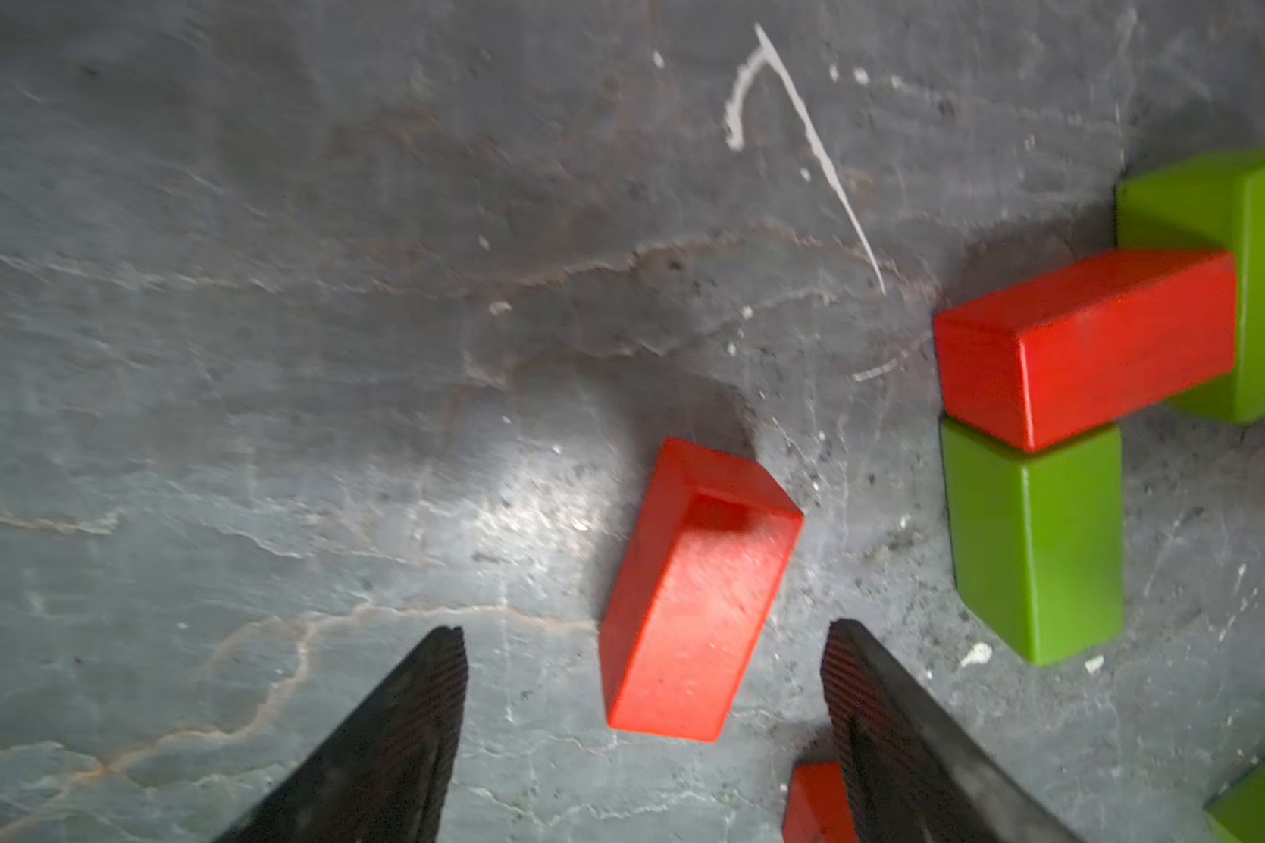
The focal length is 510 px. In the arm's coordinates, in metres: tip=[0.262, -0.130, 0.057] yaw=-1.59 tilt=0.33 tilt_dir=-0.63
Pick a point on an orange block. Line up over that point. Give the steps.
Orange block: pixel (821, 818)
Going straight down, the gripper lands at: (620, 563)
Offset right in the image ≈ 0.061 m
Offset up in the image ≈ -0.088 m
Image right, in the arm's axes = (cos(yaw), sin(yaw)) = (cos(-1.59), sin(-1.59)) = (-0.019, -1.000)
Image up, in the arm's axes = (-sin(yaw), cos(yaw)) = (1.000, -0.019)
Move = offset right · image right + offset up · image up = 0.061 · (-0.019, -1.000) + (-0.088) · (1.000, -0.019) = (-0.089, -0.059) m
Target = tip + move = (0.262, -0.130) + (-0.089, -0.059) = (0.173, -0.189) m
Length of the move = √((-0.089)² + (-0.059)²) = 0.107 m
Lined up before moving (within 0.02 m)? 0.107 ≥ 0.02, so no
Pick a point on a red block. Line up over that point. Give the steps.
Red block: pixel (719, 524)
Going straight down, the gripper lands at: (620, 563)
Offset right in the image ≈ 0.020 m
Offset up in the image ≈ 0.015 m
Image right, in the arm's axes = (cos(yaw), sin(yaw)) = (cos(-1.59), sin(-1.59)) = (-0.019, -1.000)
Image up, in the arm's axes = (-sin(yaw), cos(yaw)) = (1.000, -0.019)
Move = offset right · image right + offset up · image up = 0.020 · (-0.019, -1.000) + 0.015 · (1.000, -0.019) = (0.015, -0.020) m
Target = tip + move = (0.262, -0.130) + (0.015, -0.020) = (0.277, -0.150) m
Length of the move = √(0.015² + (-0.020)²) = 0.025 m
Lined up before moving (within 0.02 m)? 0.025 ≥ 0.02, so no
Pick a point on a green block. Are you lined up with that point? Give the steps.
Green block: pixel (1033, 506)
Going straight down, the gripper lands at: (620, 563)
Offset right in the image ≈ 0.101 m
Offset up in the image ≈ 0.013 m
Image right, in the arm's axes = (cos(yaw), sin(yaw)) = (cos(-1.59), sin(-1.59)) = (-0.019, -1.000)
Image up, in the arm's axes = (-sin(yaw), cos(yaw)) = (1.000, -0.019)
Move = offset right · image right + offset up · image up = 0.101 · (-0.019, -1.000) + 0.013 · (1.000, -0.019) = (0.011, -0.101) m
Target = tip + move = (0.262, -0.130) + (0.011, -0.101) = (0.273, -0.231) m
Length of the move = √(0.011² + (-0.101)²) = 0.102 m
Lined up (within 0.02 m)? 0.102 ≥ 0.02, so no
